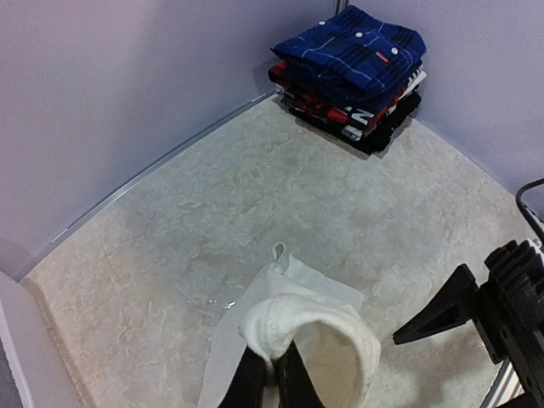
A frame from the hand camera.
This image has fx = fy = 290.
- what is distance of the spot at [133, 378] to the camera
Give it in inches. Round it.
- 13 in or so.
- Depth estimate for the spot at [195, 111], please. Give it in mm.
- 538 mm.
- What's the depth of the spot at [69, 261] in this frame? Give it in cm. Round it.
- The camera is 41 cm from the spot at [69, 261].
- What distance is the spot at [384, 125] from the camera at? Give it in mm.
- Depth: 518 mm.
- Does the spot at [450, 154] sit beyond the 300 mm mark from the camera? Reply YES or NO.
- YES.
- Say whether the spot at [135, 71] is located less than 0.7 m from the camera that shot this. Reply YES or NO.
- YES.
